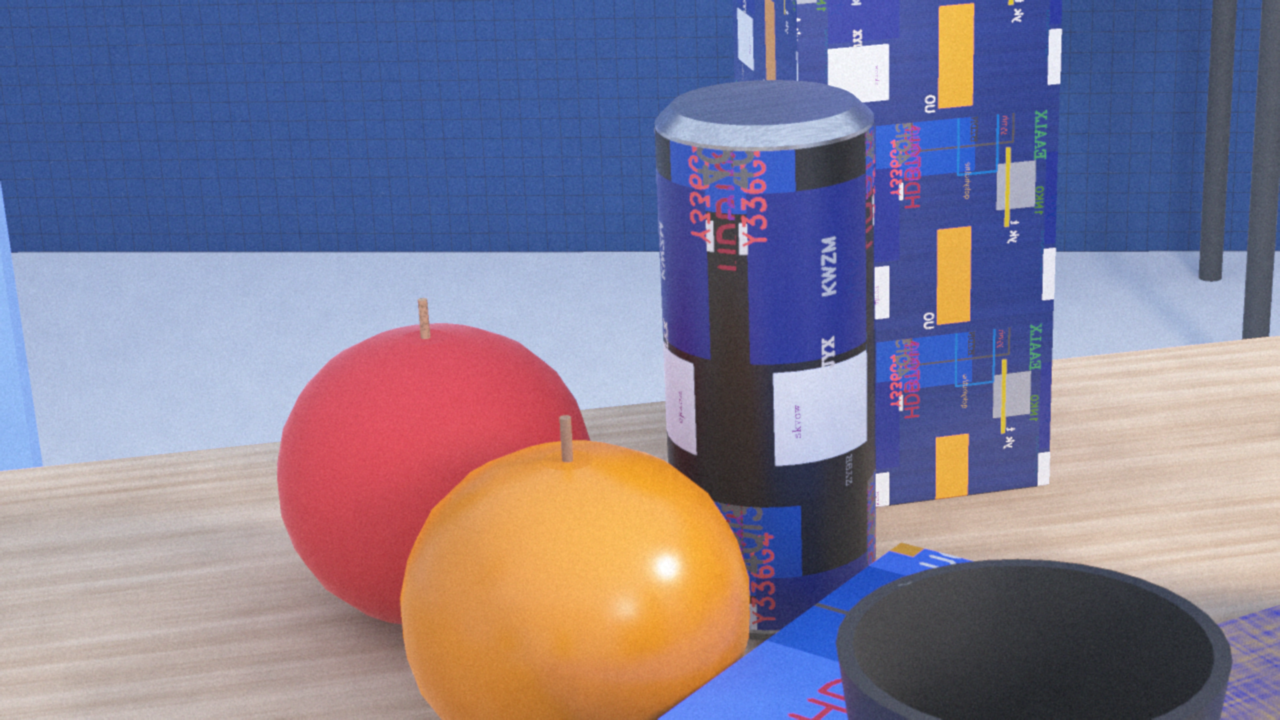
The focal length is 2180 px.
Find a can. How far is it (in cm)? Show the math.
Position in the image: (773, 327)
Endpoints: (664, 360), (874, 359)
Size in the image = sqrt((874 - 664)**2 + (360 - 359)**2) = 210 px
True size ~ 5.2 cm
Distance from the camera = focal length * true size / size in the image = 2180 * 5.2 / 210 = 54.0 cm
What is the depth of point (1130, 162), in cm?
273.7
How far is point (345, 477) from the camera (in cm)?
52.8
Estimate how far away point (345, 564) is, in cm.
53.5
